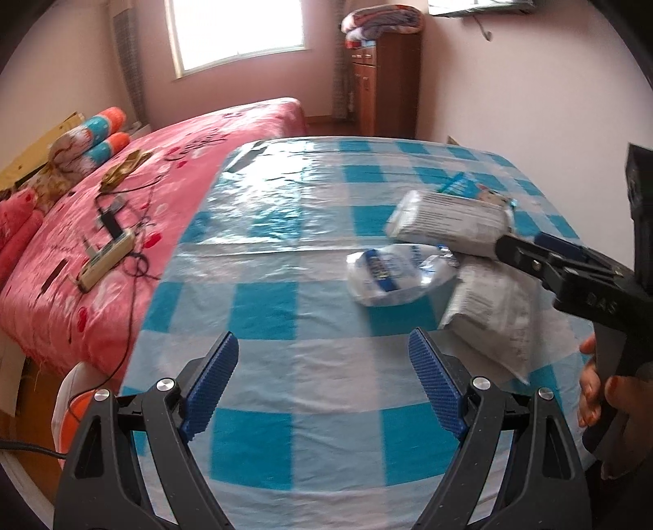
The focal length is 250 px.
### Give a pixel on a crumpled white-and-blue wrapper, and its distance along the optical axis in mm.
(392, 273), 190 mm

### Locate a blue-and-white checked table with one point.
(286, 310)

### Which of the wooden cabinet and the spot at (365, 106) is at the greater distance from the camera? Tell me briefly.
The spot at (365, 106) is farther.

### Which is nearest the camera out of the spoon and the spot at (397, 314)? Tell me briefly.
I don't see the spoon anywhere in the frame.

